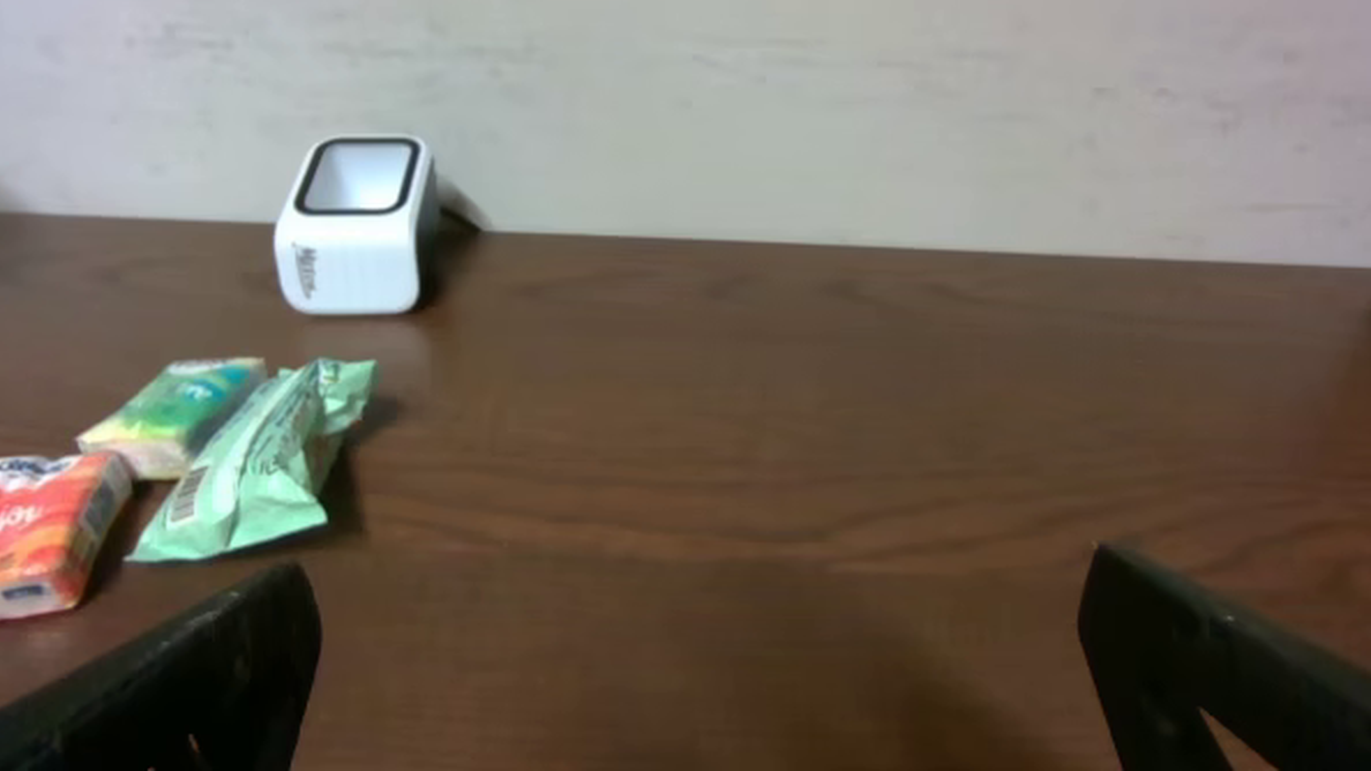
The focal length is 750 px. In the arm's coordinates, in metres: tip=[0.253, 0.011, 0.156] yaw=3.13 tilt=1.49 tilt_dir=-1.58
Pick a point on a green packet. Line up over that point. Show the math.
Green packet: pixel (243, 502)
Where the gripper would land: below the image
Error right in the image ≈ -0.177 m
Error up in the image ≈ 0.164 m
Image right, in the arm's axes = (cos(yaw), sin(yaw)) = (cos(3.13), sin(3.13)) = (-1.000, 0.012)
Image up, in the arm's axes = (-sin(yaw), cos(yaw)) = (-0.012, -1.000)
Move = error right × image right + error up × image up = -0.177 × (-1.000, 0.012) + 0.164 × (-0.012, -1.000) = (0.175, -0.166) m
New position = tip + move = (0.253, 0.011) + (0.175, -0.166) = (0.428, -0.155) m
Length of the move = √(0.175² + (-0.166)²) = 0.241 m
Lined up to begin with (within 0.02 m)? 0.241 ≥ 0.02, so no
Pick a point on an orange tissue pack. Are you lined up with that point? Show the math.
Orange tissue pack: pixel (38, 504)
Where the gripper would land: below the image
Error right in the image ≈ -0.258 m
Error up in the image ≈ 0.160 m
Image right, in the arm's axes = (cos(yaw), sin(yaw)) = (cos(3.13), sin(3.13)) = (-1.000, 0.012)
Image up, in the arm's axes = (-sin(yaw), cos(yaw)) = (-0.012, -1.000)
Move = error right × image right + error up × image up = -0.258 × (-1.000, 0.012) + 0.160 × (-0.012, -1.000) = (0.256, -0.163) m
New position = tip + move = (0.253, 0.011) + (0.256, -0.163) = (0.509, -0.152) m
Length of the move = √(0.256² + (-0.163)²) = 0.303 m
Lined up (within 0.02 m)? 0.303 ≥ 0.02, so no
